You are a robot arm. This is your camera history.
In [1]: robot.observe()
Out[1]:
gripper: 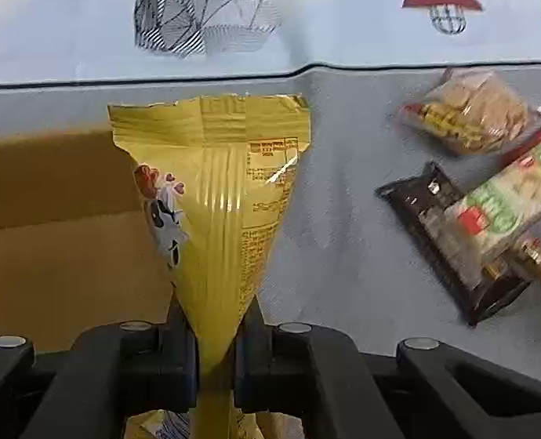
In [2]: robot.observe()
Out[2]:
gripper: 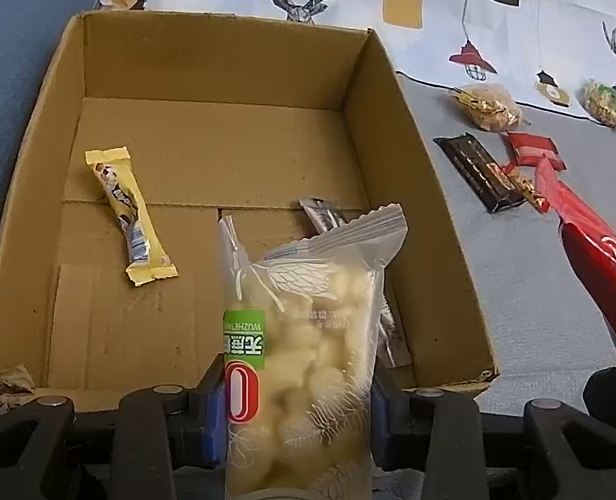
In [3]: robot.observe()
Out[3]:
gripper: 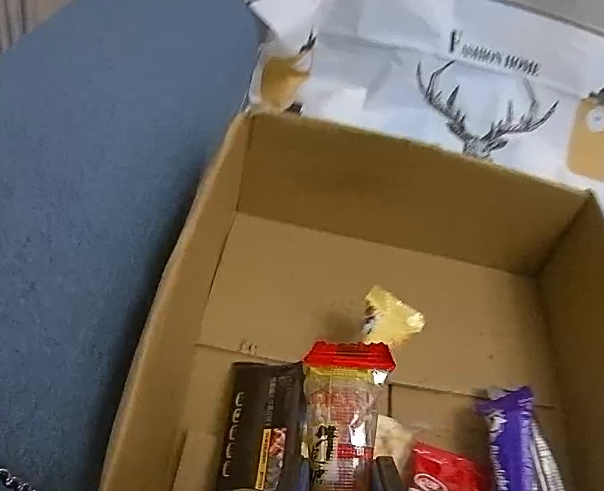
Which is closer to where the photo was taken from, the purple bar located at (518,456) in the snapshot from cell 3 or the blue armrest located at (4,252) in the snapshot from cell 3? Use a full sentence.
Looking at the purple bar located at (518,456) in the snapshot from cell 3 and the blue armrest located at (4,252) in the snapshot from cell 3, the camera sits closer to the blue armrest.
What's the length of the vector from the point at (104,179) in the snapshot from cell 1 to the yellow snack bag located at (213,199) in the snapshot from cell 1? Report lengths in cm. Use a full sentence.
The segment joining the point at (104,179) in the snapshot from cell 1 and the yellow snack bag located at (213,199) in the snapshot from cell 1 has a length of 22.9 cm.
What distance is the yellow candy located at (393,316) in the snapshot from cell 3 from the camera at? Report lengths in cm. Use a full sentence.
In camera coordinates, the yellow candy located at (393,316) in the snapshot from cell 3 has a depth of 34.0 cm.
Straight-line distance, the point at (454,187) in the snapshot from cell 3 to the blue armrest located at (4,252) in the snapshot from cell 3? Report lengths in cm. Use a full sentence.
The distance from the point at (454,187) in the snapshot from cell 3 to the blue armrest located at (4,252) in the snapshot from cell 3 is 31.1 cm.
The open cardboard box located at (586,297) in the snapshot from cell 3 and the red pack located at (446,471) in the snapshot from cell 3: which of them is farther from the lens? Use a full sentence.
Between the red pack located at (446,471) in the snapshot from cell 3 and the open cardboard box located at (586,297) in the snapshot from cell 3, the one that lies farther from the camera is the open cardboard box.
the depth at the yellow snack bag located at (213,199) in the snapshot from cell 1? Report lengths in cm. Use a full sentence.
The distance between the lens and the yellow snack bag located at (213,199) in the snapshot from cell 1 is 11.0 cm.
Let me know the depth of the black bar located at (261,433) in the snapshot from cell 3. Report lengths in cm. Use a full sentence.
In camera coordinates, the black bar located at (261,433) in the snapshot from cell 3 has a depth of 30.3 cm.
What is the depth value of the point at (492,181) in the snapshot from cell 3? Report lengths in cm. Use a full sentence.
The z-distance from the camera to the point at (492,181) in the snapshot from cell 3 is 40.2 cm.
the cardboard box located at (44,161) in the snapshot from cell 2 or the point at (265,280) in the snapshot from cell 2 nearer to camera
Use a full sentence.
The cardboard box located at (44,161) in the snapshot from cell 2 and the point at (265,280) in the snapshot from cell 2 differ in depth, and the closer of them is the point at (265,280) in the snapshot from cell 2.
